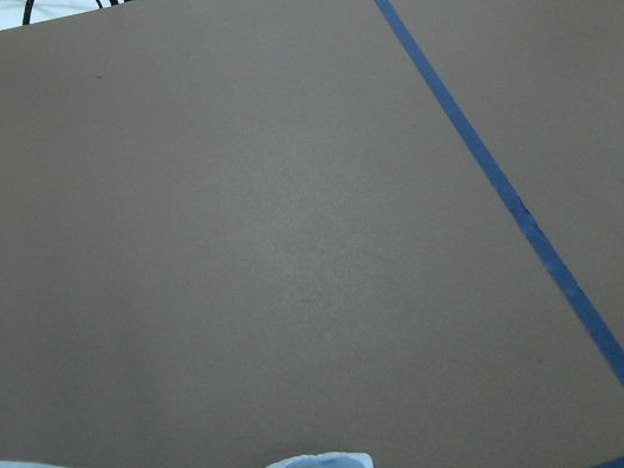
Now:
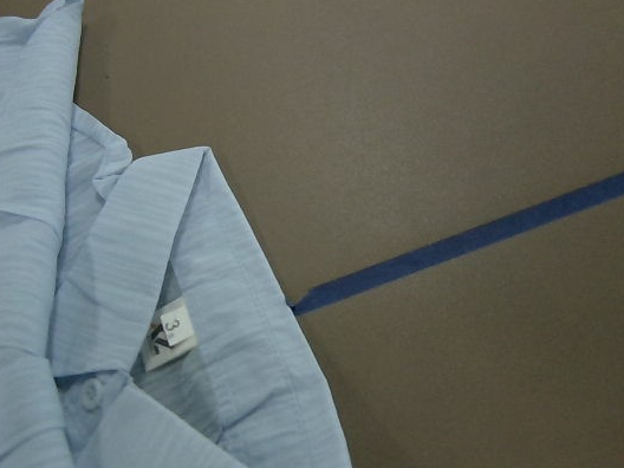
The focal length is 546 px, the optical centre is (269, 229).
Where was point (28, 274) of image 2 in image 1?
out of view
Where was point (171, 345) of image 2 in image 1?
out of view
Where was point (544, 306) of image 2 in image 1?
out of view
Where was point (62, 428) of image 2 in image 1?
out of view
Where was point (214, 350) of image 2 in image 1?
out of view
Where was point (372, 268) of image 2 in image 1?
out of view
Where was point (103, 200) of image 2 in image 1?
out of view
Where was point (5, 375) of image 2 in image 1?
out of view
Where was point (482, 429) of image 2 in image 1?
out of view
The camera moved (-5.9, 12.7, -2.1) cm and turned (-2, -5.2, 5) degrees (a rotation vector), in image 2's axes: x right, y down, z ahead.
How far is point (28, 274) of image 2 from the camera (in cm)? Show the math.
Same point in image 1: out of view, so can't triangulate
Depth: about 25.8 cm
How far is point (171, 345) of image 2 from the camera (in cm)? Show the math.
Same point in image 1: out of view, so can't triangulate
Depth: about 22.5 cm
